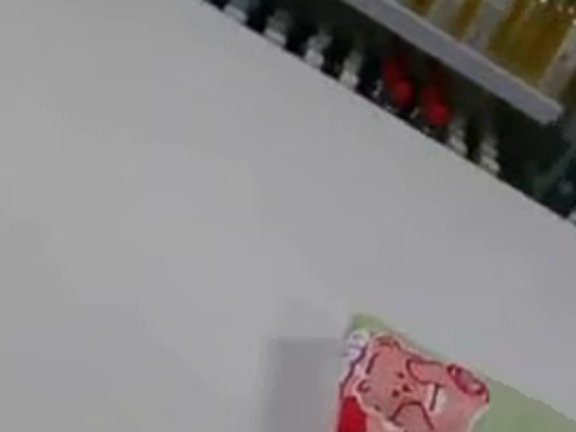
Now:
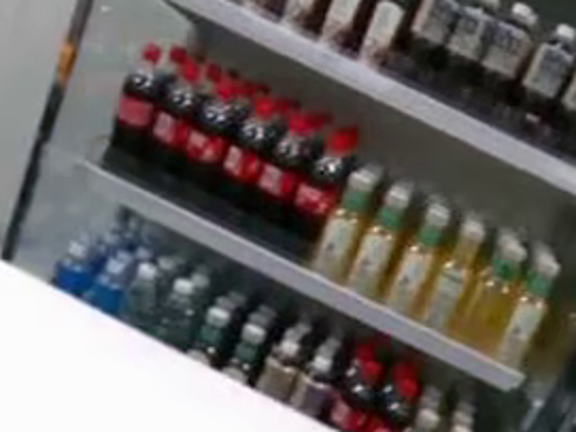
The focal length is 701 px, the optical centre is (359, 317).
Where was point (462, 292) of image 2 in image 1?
[511, 8]
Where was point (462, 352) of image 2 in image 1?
[504, 78]
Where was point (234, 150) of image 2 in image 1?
out of view
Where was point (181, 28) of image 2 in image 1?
out of view
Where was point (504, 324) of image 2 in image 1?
[553, 49]
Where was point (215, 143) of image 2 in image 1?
out of view
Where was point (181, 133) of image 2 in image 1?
out of view
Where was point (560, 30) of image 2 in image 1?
out of view
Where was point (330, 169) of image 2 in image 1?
out of view
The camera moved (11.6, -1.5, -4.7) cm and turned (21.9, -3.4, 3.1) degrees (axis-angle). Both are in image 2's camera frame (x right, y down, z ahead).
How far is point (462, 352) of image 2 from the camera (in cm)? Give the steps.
In image 1: (504, 78)
Lens distortion: small
Without the rotation = (504, 78) rotated by (-21.9, 3.4, -3.1) degrees = (534, 345)
Shift in x = 534 − 462 = 72 px
Pixels from centre = 534 − 359 = 175 px
Depth = (focal length × move right − pixels from centre × move ahead) / shift = (701 × 11.6 − 175 × (-4.7)) / 72 = (8131.6 − (-822.5)) / 72 = 8954.1 / 72 = 124.4 cm
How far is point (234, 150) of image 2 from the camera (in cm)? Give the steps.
In image 1: out of view, so can't triangulate
Depth by eye ≈ 123.9 cm
